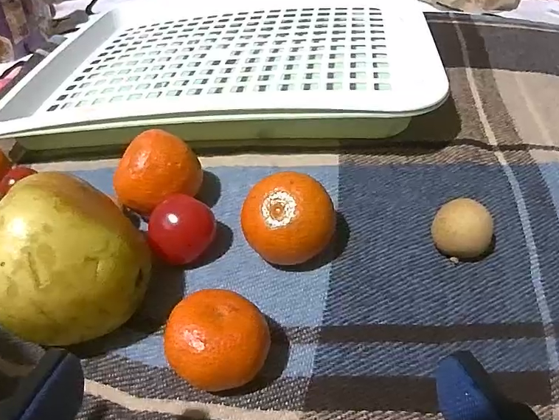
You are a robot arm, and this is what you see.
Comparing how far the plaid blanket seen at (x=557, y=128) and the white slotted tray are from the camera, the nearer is the plaid blanket.
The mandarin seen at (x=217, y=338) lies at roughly six inches from the camera.
